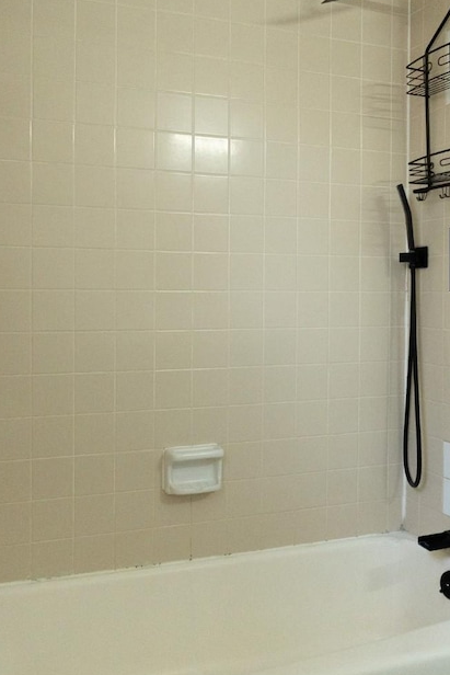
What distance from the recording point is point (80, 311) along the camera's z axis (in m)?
1.95

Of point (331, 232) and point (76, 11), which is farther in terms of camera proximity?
point (331, 232)

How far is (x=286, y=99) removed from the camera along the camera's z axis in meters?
2.13

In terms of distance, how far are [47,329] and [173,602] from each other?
971 millimetres

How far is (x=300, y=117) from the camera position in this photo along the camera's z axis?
7.06 feet

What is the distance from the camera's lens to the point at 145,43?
1.95 m

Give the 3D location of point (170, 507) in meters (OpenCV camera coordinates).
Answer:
(-0.18, 0.56, 2.10)

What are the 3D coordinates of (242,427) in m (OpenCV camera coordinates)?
(0.06, 0.31, 2.16)

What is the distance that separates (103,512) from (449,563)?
116 cm

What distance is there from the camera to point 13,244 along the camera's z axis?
6.13 feet

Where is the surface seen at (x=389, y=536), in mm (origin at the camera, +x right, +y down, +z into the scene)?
(616, 741, 2358)

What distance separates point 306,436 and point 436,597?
0.67 m

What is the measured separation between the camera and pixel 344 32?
218 cm

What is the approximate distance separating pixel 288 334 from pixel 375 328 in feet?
1.18

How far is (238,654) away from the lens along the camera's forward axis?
2.09 m

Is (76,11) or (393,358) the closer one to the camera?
(76,11)

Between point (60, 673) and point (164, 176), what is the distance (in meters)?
1.56

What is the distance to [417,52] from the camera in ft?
7.36

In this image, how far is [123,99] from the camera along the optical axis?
6.35 feet

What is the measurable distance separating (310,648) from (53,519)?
0.97 metres
